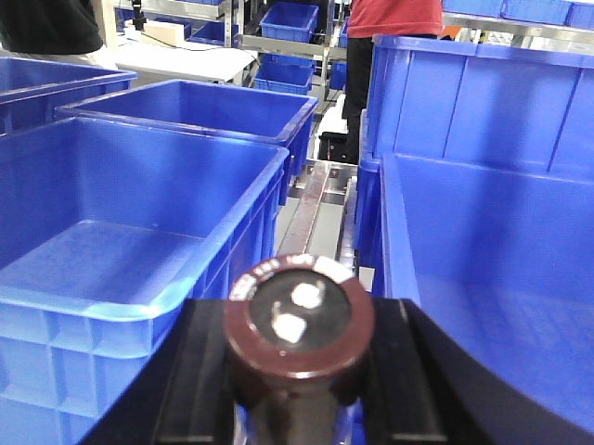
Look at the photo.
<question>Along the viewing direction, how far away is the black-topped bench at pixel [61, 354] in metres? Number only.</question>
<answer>No black-topped bench in this image</answer>
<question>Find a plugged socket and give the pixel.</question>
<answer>Plugged socket not visible</answer>
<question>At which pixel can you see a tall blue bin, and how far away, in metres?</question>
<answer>[493, 250], 0.597 m</answer>
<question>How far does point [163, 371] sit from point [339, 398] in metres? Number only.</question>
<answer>0.032</answer>
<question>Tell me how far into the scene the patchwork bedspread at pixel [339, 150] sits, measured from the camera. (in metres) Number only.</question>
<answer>No patchwork bedspread in view</answer>
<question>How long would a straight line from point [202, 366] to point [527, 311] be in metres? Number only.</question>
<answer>0.572</answer>
